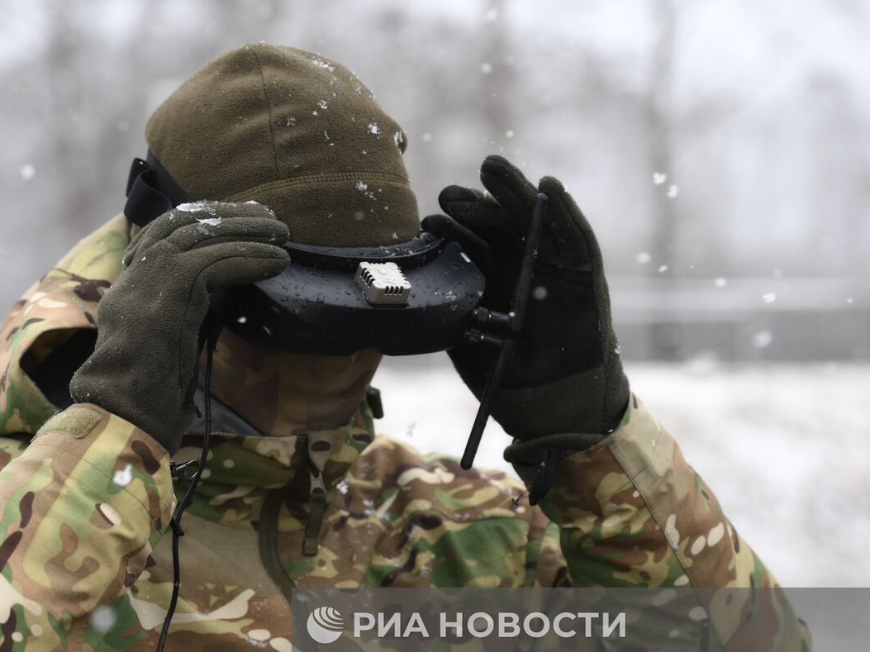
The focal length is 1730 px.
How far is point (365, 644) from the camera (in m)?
1.237
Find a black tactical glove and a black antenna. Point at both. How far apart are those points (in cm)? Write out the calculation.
Black tactical glove: pixel (555, 320), depth ≈ 123.1 cm
Black antenna: pixel (505, 330), depth ≈ 120.7 cm
Gap in the image plane ≈ 4.0 cm
Depth gap = 123.1 − 120.7 = 2.4 cm
Total distance = √(gap in the image plane² + depth gap²) = √(4.0² + 2.4²) = 4.7 cm
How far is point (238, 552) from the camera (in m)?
1.231
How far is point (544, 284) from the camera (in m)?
1.227
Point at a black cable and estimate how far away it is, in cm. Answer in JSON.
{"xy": [172, 606], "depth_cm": 112.9}
